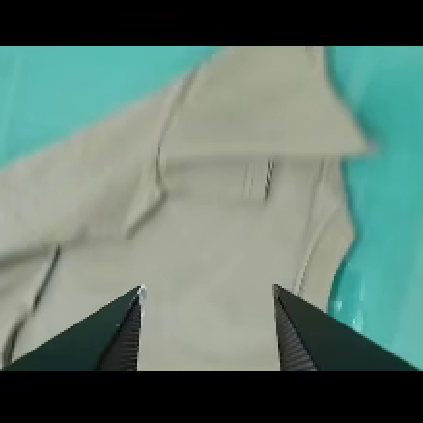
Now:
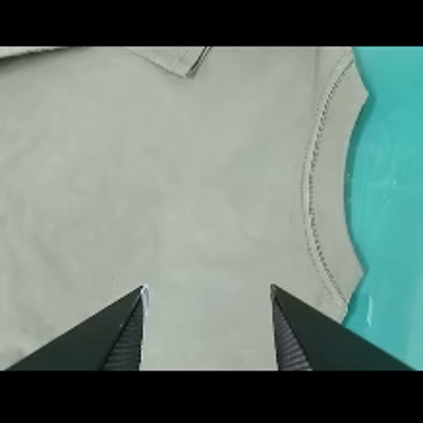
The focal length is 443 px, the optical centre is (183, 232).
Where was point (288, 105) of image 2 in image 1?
[287, 229]
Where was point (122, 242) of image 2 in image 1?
hidden
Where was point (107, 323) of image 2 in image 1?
on the gripper
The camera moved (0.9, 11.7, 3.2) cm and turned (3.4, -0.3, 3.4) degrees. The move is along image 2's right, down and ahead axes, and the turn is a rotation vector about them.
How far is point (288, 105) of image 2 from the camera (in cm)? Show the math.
Same point in image 1: (287, 229)
Lens distortion: small
Without the rotation = (287, 229) rotated by (-3.4, 0.3, -3.4) degrees = (290, 249)
Shift in y = 249 − 105 = 144 px
Pixels from centre = 249 − 232 = 17 px
Depth = (focal length × move down − pixels from centre × move ahead) ÷ shift = (443 × 11.7 − 17 × 3.2) ÷ 144 = (5183.1 − 54.4) ÷ 144 = 5128.7 ÷ 144 = 35.6 cm
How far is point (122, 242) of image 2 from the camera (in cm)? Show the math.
Same point in image 1: hidden, so can't triangulate
Depth ≈ 38.8 cm
